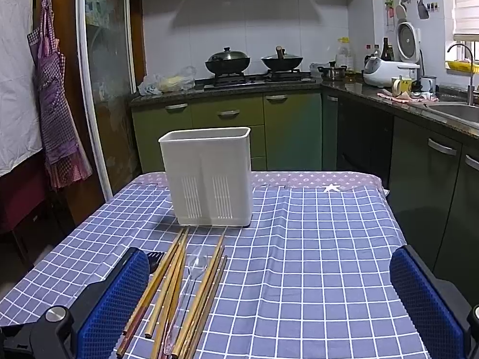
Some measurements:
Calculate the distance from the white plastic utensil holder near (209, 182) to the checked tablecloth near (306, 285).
22.3 cm
